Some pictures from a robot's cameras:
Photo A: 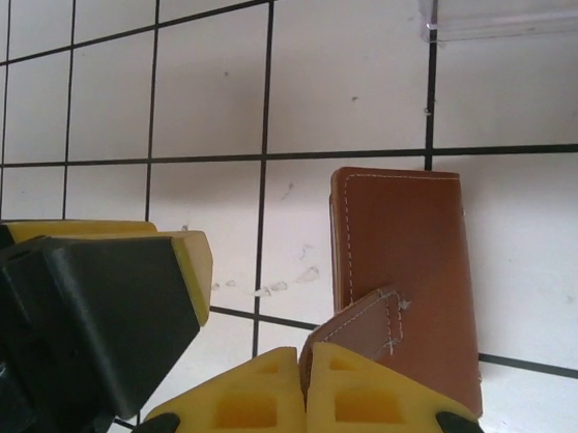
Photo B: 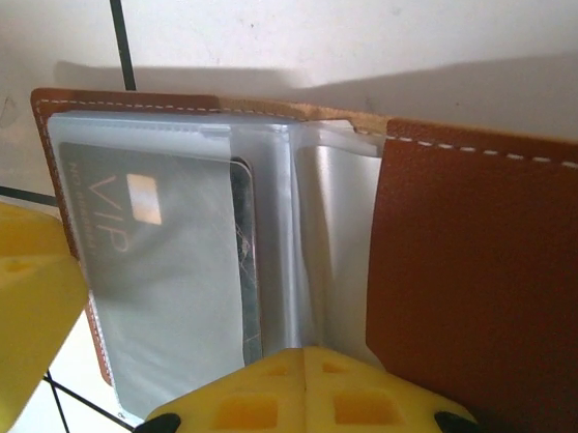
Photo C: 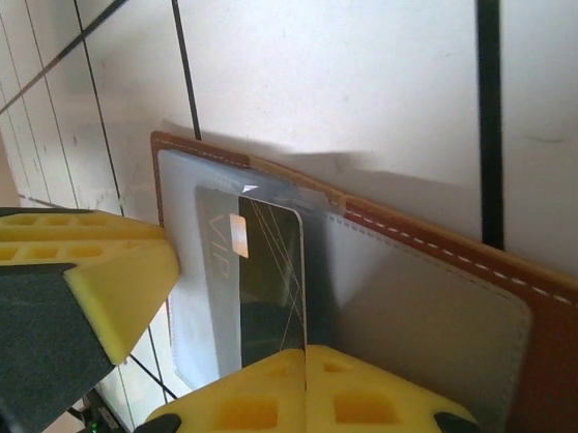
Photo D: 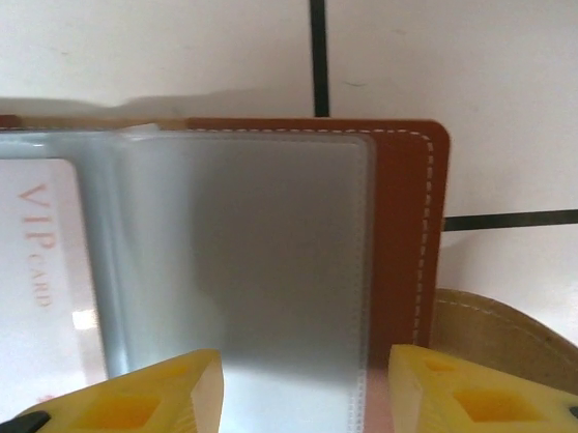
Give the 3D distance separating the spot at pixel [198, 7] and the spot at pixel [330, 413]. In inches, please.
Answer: About 4.2 inches apart.
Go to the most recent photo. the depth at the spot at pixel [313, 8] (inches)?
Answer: Roughly 3.7 inches.
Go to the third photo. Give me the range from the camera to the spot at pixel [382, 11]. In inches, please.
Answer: 3.0 inches.
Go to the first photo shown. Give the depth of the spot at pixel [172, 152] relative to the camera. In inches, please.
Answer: Around 11.6 inches.
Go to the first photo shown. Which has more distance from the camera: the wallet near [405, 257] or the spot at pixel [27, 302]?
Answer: Probably the wallet near [405, 257].
